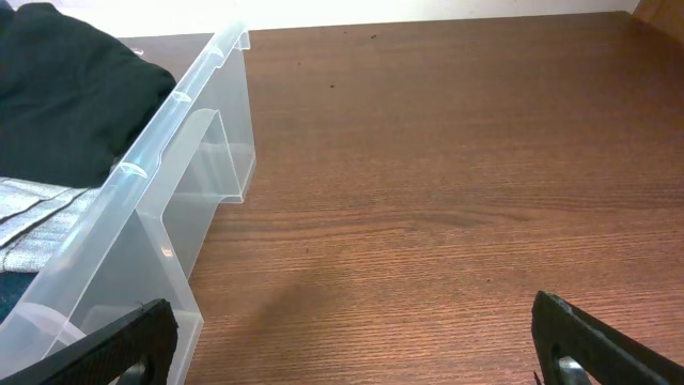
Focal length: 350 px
> What is the two-direction offset between the gripper axis and the dark cloth at x=83, y=92?
a: right by 161 mm, up by 38 mm
b: left by 161 mm, down by 38 mm
c: left by 161 mm, up by 38 mm
d: right by 161 mm, down by 38 mm
c: left by 161 mm, up by 38 mm
> How deep is the dark cloth at x=83, y=92 relative to the fingertips, in the gripper's pointing direction?
a: 148 mm
b: 232 mm
c: 95 mm
a: 148 mm
> In the direction the fingers point, how far is the blue cloth at x=15, y=281 ahead of the jaws?
a: 61 mm
b: 41 mm
a: 61 mm
> From the wrist camera, does the blue cloth at x=15, y=281 show up left or right of the gripper?
a: right
b: left
b: left
